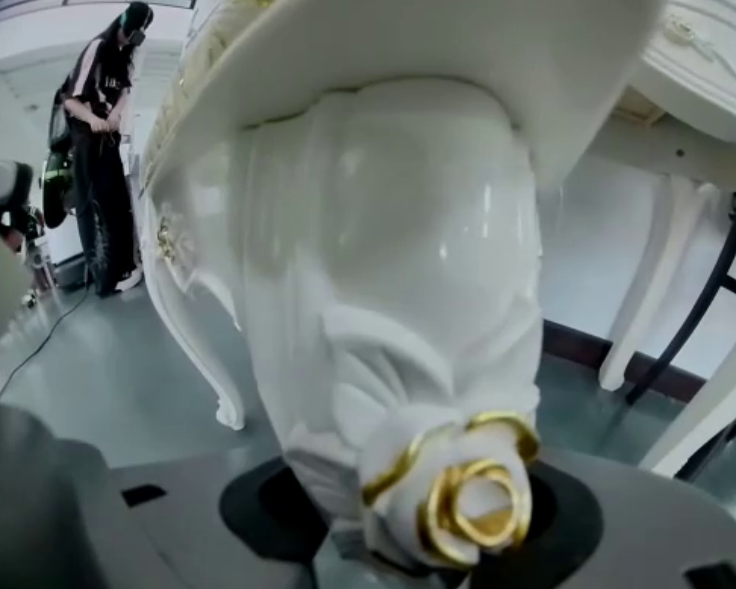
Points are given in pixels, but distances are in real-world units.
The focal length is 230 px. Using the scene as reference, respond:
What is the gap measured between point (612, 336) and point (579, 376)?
5.99 inches

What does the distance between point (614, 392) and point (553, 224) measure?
0.49 m

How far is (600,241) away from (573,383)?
37.9cm

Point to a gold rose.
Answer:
(471, 500)

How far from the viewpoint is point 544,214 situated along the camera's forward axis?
467 mm

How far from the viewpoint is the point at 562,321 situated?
1.607 ft

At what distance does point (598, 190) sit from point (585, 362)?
475mm

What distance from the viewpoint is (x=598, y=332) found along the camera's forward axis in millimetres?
431

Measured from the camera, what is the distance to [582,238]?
1.377ft

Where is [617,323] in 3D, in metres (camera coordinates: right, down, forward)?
(0.662, 0.064, 0.395)

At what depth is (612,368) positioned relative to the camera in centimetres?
36.6

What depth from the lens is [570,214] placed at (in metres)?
0.43

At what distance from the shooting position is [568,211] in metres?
0.43

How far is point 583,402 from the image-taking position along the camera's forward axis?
0.37 m

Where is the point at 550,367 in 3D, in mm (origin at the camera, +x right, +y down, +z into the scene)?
(482, 190, 471)
